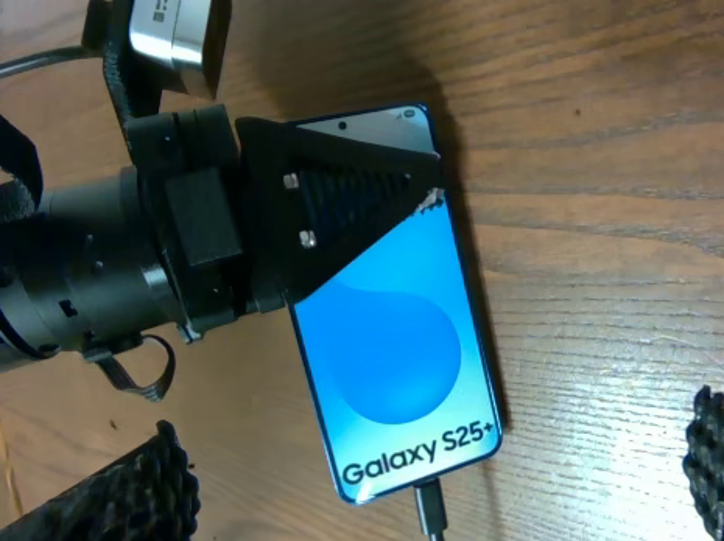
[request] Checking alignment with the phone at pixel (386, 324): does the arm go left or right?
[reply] left
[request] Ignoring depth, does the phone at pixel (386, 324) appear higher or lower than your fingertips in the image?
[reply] higher
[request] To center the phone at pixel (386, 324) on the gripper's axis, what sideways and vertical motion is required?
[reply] 1.5 centimetres left and 3.2 centimetres down
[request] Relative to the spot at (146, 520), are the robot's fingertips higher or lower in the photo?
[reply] higher
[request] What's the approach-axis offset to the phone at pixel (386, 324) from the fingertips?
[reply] 10.8 centimetres
